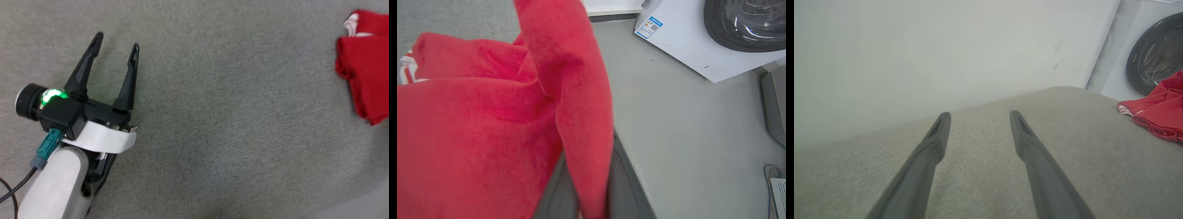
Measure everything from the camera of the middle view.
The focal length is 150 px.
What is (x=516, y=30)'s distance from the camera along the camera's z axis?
0.602ft

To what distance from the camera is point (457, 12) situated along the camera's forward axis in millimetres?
162

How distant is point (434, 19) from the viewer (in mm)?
150

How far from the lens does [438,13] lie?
6.03 inches

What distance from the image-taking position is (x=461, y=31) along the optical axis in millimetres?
156

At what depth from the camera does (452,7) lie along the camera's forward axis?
0.530 feet

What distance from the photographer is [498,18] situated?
17.9cm

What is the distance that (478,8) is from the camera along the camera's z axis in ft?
0.571
